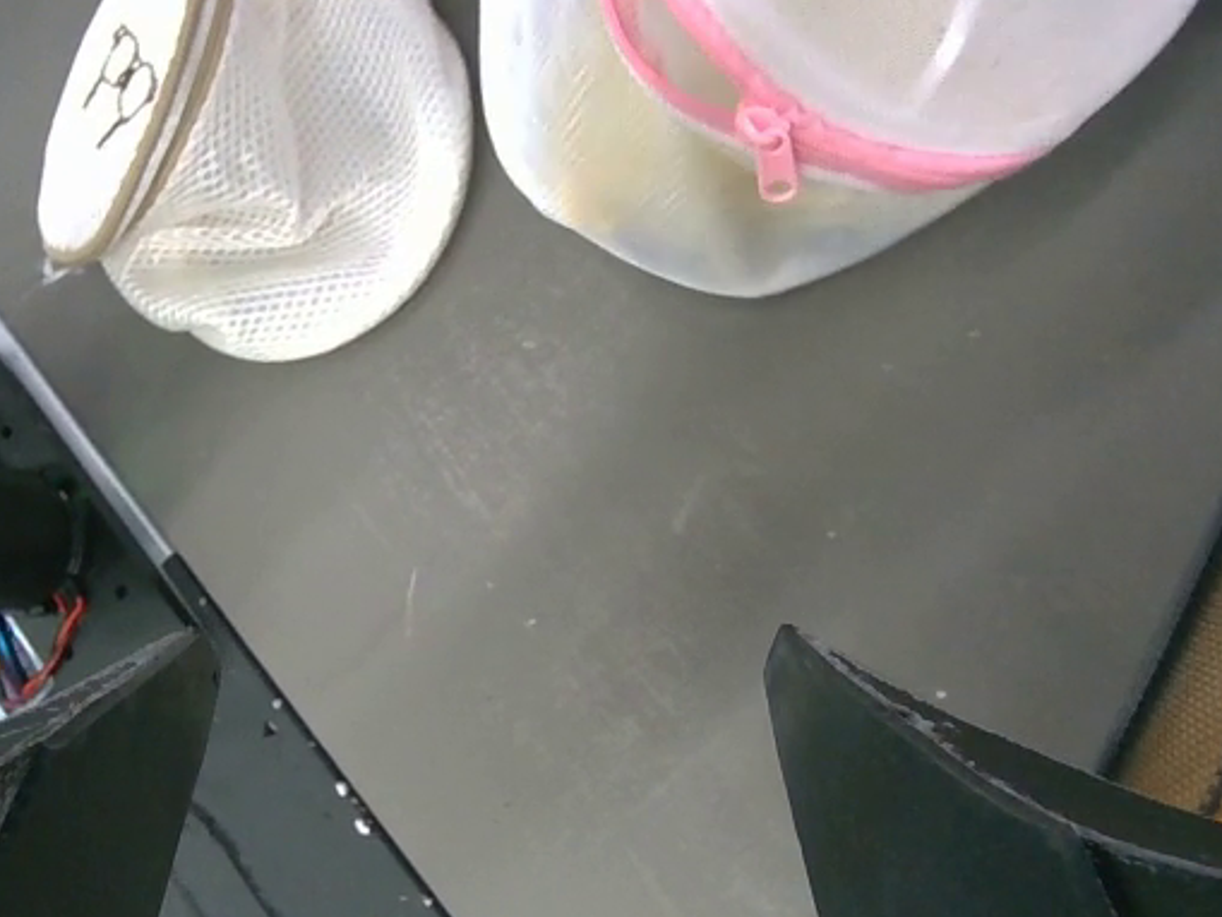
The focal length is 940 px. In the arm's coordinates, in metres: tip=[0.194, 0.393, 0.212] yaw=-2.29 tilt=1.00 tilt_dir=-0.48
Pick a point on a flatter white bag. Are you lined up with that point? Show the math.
Flatter white bag: at (262, 157)
Going straight down, the gripper lands at: (686, 625)
Error right in the image: about -0.146 m
Error up in the image: about 0.170 m
Image right, in the arm's axes = (cos(yaw), sin(yaw)) = (cos(-2.29), sin(-2.29)) = (-0.659, -0.752)
Image up, in the arm's axes = (-sin(yaw), cos(yaw)) = (0.752, -0.659)
Move = error right * image right + error up * image up = -0.146 * (-0.659, -0.752) + 0.170 * (0.752, -0.659) = (0.224, -0.002) m
New position = tip + move = (0.194, 0.393) + (0.224, -0.002) = (0.418, 0.391) m
Length of the move = sqrt(0.224^2 + (-0.002)^2) = 0.224 m
Lined up (within 0.02 m)? 0.224 >= 0.02, so no
